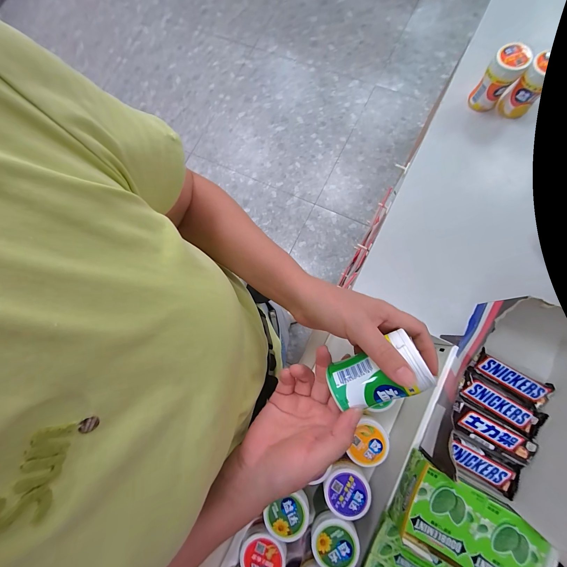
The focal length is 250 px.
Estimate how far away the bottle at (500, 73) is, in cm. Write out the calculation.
Opposite edges: (523, 43), (475, 111)
Actual size ≈ 14.8 cm
Apparent size = √((523 - 475)² + (111 - 43)²) = 83 px
Distance from the camera = focal length × actual size / apparent size = 250 × 14.8 / 83 = 44.6 cm
